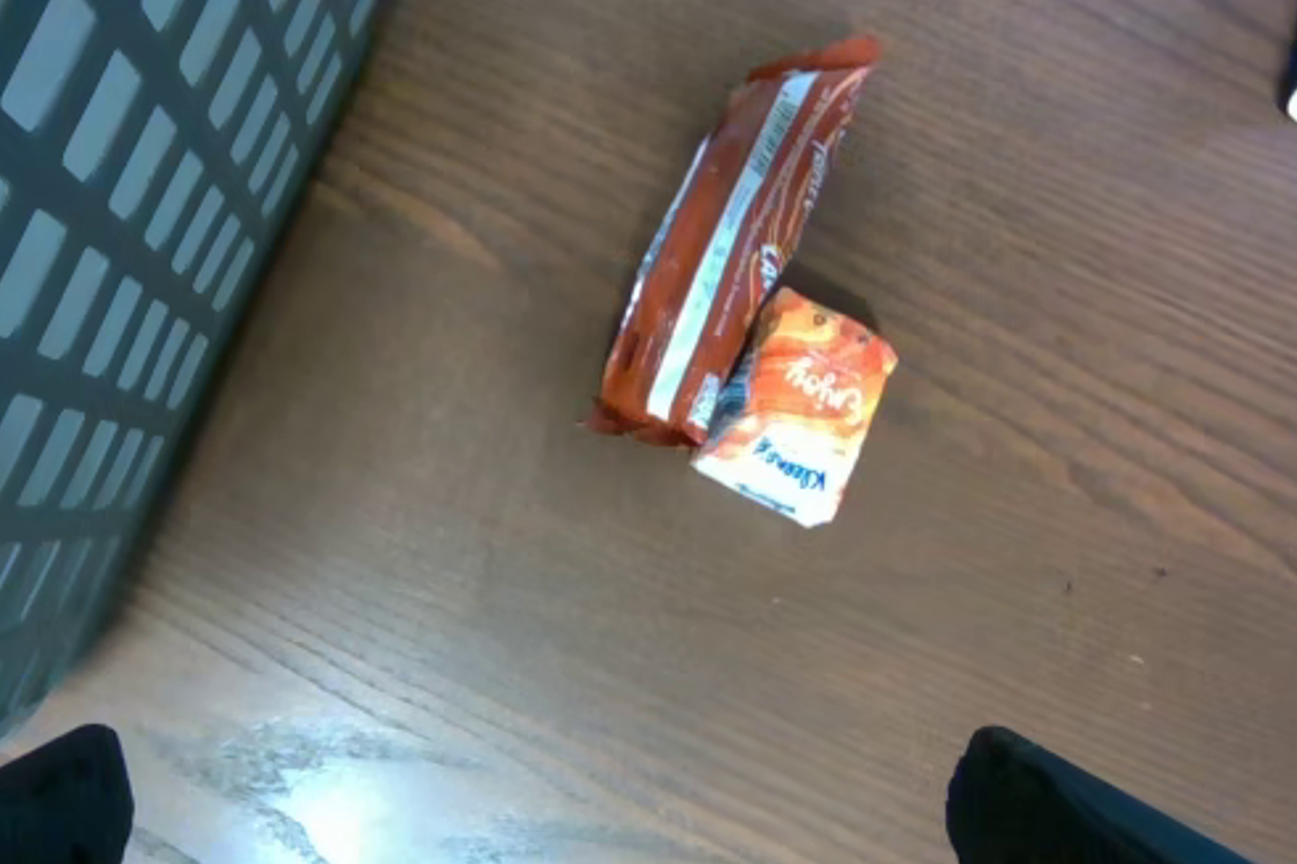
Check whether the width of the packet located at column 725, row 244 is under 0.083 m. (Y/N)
Y
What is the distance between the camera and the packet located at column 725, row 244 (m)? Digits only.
0.310
